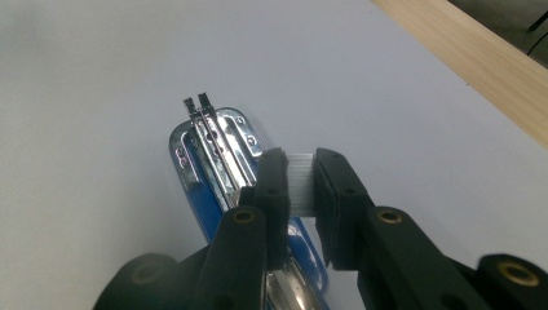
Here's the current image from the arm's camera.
depth from camera for the open blue stapler located at 216,168
Options: 468 mm | 227 mm | 158 mm | 326 mm
158 mm
How far is pixel 299,34 away from the open blue stapler located at 216,168?
Options: 112 mm | 160 mm
160 mm
Which one is less deep in the scene, pixel 416,123 or pixel 231,154?
Options: pixel 231,154 | pixel 416,123
pixel 231,154
Which is farther away in this picture, pixel 122,184 or pixel 270,106?
Options: pixel 122,184 | pixel 270,106
pixel 270,106
i need the depth for pixel 400,186
Options: 88 mm | 181 mm
181 mm
checking depth order, pixel 299,34 or pixel 166,114 nearer the camera?
Options: pixel 166,114 | pixel 299,34
pixel 166,114
